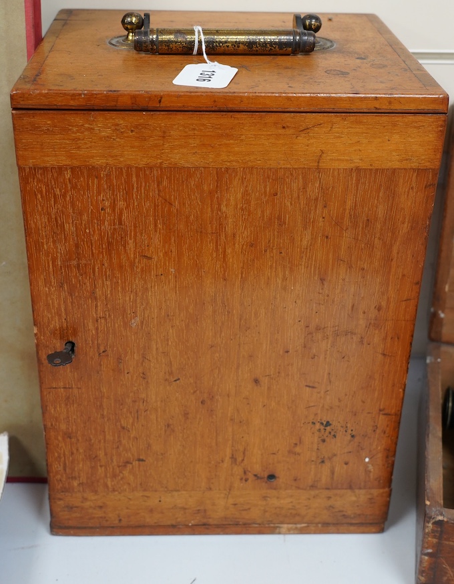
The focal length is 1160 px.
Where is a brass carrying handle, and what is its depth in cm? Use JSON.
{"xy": [221, 38], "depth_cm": 68.9}
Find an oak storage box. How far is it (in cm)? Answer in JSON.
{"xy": [223, 274], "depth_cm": 68.4}
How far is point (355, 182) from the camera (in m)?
0.660
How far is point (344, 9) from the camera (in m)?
0.813
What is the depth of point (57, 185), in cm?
65.3
